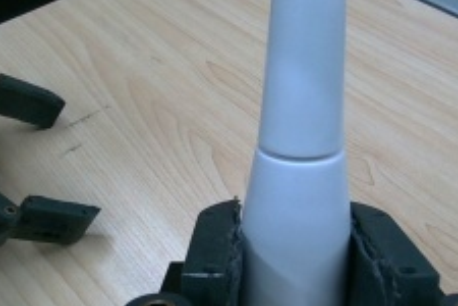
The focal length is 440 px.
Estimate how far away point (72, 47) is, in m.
0.34
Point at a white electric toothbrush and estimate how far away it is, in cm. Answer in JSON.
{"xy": [298, 200], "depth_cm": 8.5}
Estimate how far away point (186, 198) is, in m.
0.25
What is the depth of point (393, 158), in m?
0.27
